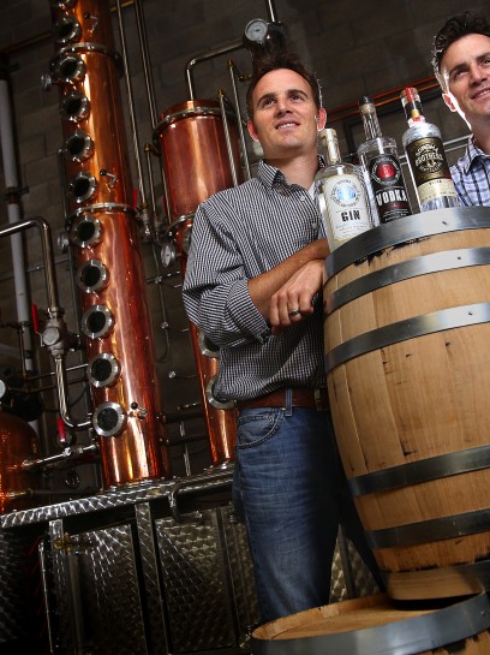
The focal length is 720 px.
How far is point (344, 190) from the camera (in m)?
1.349
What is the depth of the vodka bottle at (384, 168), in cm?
137.4
